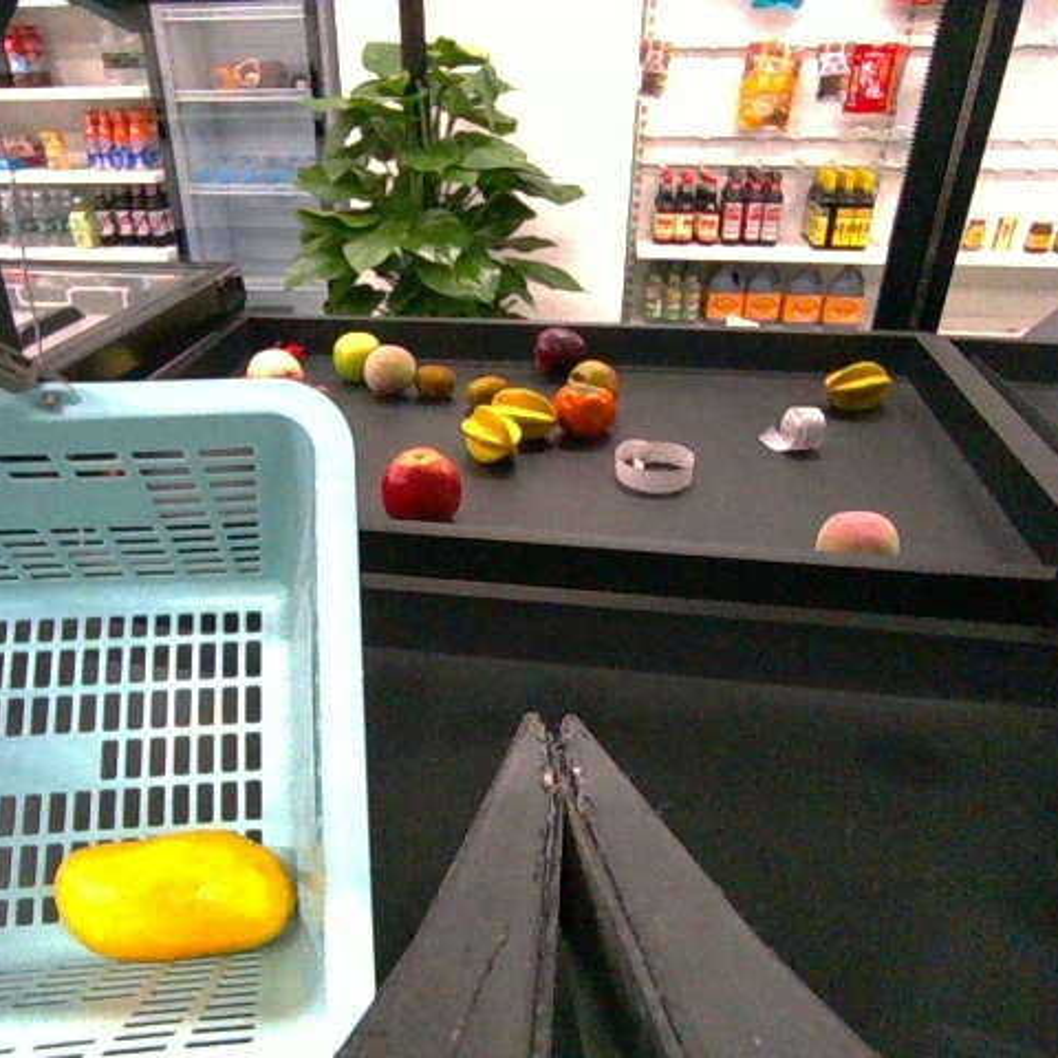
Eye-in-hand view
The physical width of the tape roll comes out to 3.9 inches.
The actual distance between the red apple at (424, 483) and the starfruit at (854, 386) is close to 27.0 inches.
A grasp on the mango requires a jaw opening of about 2.5 inches.
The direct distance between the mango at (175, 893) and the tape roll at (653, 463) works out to 33.0 inches.
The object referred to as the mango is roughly 4.8 inches long.
